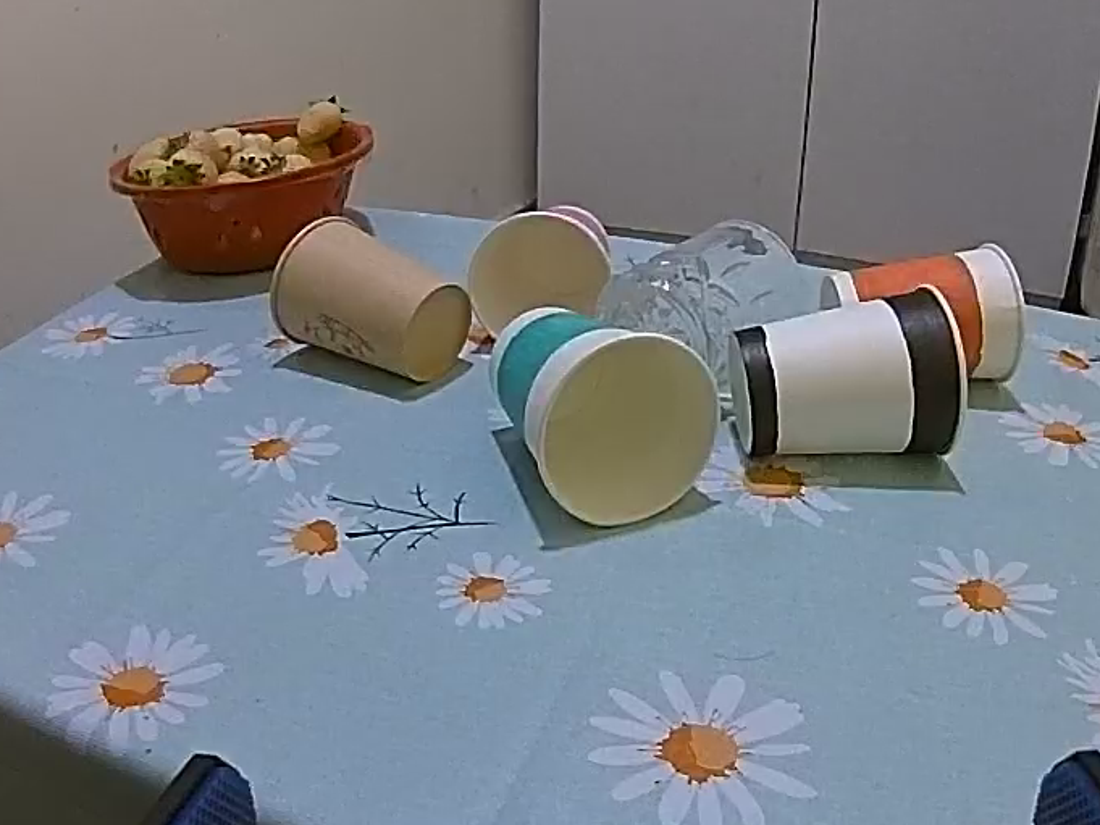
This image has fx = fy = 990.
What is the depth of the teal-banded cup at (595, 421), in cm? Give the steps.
True size ≈ 7.1 cm
Endpoints: (571, 513), (621, 329)
Apparent size = √((621 − 571)² + (513 − 329)²) = 191 px
Distance from the camera = focal length × true size ÷ apparent size = 990 × 7.1 ÷ 191 = 36.8 cm
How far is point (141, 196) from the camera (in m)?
0.549
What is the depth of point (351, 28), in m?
1.209
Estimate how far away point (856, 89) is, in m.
1.579
